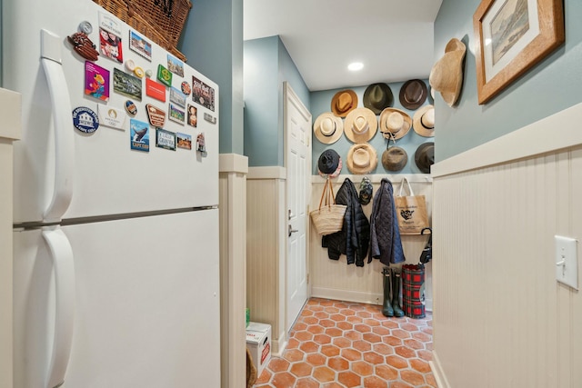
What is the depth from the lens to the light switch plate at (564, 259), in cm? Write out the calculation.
Edges: (565, 236), (567, 286)
Real size across the view ~ 11.6 cm
Apparent size = sqrt((567 - 565)**2 + (286 - 236)**2) = 50 px
Focal length ~ 260 px
Depth = focal length * real size / apparent size = 260 * 11.6 / 50 = 60.3 cm
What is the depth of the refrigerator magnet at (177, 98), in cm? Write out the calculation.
Edges: (171, 87), (185, 108)
Real size across the view ~ 8.5 cm
Apparent size = sqrt((185 - 171)**2 + (108 - 87)**2) = 25 px
Depth = focal length * real size / apparent size = 260 * 8.5 / 25 = 88.4 cm
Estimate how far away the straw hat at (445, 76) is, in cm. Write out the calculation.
Edges: (457, 38), (446, 104)
Real size across the view ~ 33.9 cm
Apparent size = sqrt((457 - 446)**2 + (104 - 38)**2) = 67 px
Depth = focal length * real size / apparent size = 260 * 33.9 / 67 = 131.6 cm
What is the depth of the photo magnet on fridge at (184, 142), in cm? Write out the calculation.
Edges: (183, 133), (183, 149)
Real size across the view ~ 5.6 cm
Apparent size = 149 - 133 = 16 px
Depth = focal length * real size / apparent size = 260 * 5.6 / 16 = 91.0 cm
